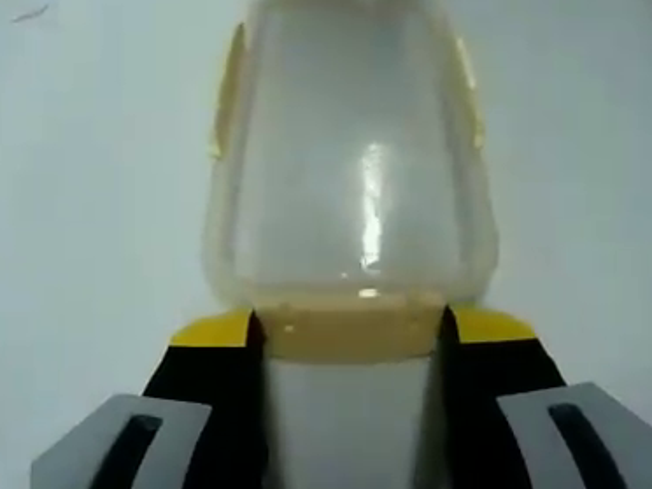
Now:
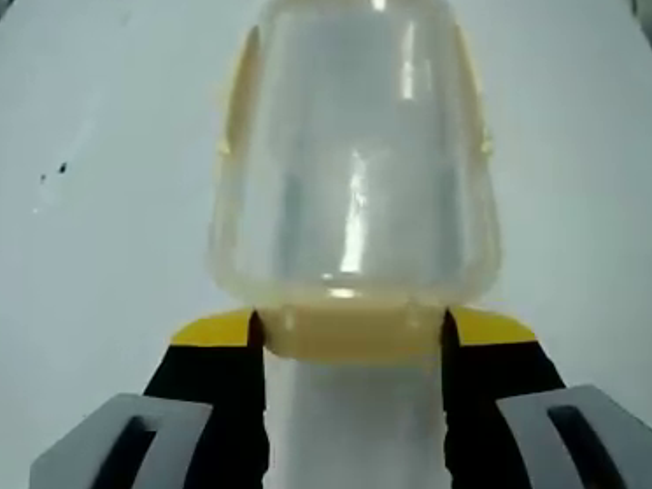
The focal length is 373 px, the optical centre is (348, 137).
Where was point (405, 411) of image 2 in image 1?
[421, 59]
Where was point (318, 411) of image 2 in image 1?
[320, 65]
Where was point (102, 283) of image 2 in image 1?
[82, 33]
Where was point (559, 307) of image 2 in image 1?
[543, 2]
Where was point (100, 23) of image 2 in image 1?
out of view
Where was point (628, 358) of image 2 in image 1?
[628, 54]
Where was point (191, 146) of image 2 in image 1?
out of view
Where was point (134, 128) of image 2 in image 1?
out of view
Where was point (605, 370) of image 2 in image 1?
[611, 57]
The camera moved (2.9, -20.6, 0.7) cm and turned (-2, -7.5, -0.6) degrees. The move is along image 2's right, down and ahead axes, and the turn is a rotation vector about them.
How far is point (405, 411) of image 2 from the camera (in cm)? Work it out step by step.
Same point in image 1: (421, 59)
Lens distortion: too large to triangulate
Depth by eye ≈ 17.2 cm
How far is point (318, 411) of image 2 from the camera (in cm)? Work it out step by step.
Same point in image 1: (320, 65)
Lens distortion: too large to triangulate
Depth by eye ≈ 17.8 cm
